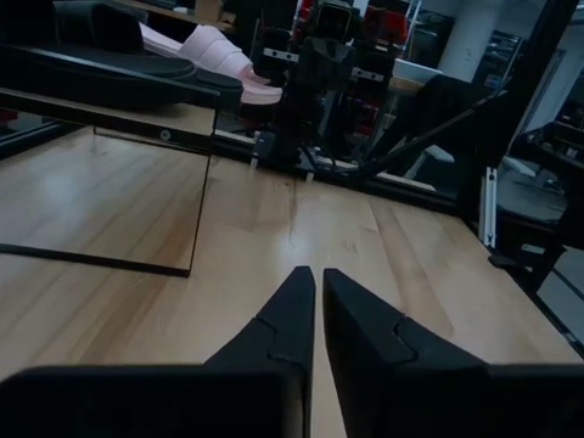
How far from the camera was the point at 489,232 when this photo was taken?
2.261ft

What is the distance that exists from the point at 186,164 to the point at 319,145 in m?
0.271

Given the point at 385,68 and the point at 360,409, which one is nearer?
the point at 360,409

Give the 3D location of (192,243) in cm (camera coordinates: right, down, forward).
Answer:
(-11.2, 2.8, 44.1)

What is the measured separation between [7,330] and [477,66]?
15.857 ft

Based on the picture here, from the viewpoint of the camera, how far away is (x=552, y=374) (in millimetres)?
35

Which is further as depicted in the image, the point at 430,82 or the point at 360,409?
the point at 430,82

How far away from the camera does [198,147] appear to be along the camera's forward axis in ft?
1.016

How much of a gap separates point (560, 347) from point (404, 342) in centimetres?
49.4

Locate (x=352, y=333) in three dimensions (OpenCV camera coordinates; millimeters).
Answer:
(12, 22, 76)

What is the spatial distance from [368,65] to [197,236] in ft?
1.089

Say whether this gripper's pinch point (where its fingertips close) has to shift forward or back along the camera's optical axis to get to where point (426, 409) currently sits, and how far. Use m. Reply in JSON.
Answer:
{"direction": "back", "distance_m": 0.062}

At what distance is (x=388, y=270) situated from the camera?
504 millimetres

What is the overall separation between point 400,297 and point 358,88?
0.980ft

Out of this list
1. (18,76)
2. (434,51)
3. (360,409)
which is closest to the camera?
(360,409)

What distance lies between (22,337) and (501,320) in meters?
0.481

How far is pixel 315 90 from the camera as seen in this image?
2.170 ft

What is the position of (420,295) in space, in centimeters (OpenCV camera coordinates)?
(15.1, 9.0, 46.8)

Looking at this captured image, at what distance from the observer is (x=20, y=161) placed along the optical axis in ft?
1.684

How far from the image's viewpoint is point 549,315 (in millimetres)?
506

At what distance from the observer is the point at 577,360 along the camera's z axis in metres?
0.431

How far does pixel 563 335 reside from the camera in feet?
1.550

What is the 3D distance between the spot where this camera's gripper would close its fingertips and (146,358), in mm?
224

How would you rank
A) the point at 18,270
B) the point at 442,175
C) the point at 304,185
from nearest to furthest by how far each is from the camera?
the point at 18,270 → the point at 304,185 → the point at 442,175

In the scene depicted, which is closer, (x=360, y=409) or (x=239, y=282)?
(x=360, y=409)

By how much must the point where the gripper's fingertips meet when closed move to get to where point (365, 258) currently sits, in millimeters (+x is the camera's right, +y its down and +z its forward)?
(88, 31, 406)

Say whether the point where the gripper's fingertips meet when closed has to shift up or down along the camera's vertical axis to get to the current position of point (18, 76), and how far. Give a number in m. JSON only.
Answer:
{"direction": "up", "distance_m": 0.122}
